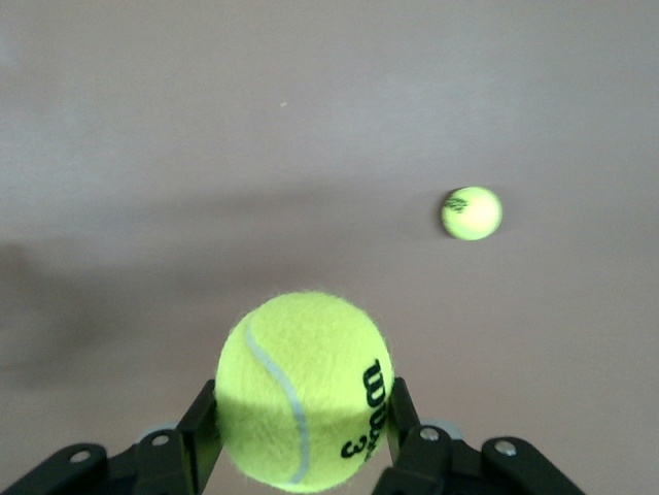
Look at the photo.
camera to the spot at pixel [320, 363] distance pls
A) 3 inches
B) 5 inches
B
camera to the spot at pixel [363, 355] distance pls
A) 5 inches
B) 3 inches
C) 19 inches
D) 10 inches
A
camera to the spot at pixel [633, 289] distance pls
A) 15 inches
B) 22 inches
B
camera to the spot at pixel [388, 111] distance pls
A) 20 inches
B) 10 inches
A
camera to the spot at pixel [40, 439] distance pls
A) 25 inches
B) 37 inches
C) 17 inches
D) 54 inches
A
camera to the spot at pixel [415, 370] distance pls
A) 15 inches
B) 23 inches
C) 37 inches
B
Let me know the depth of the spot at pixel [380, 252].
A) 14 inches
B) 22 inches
B
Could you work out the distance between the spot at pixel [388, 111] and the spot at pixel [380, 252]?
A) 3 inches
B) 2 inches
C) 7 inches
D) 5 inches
C
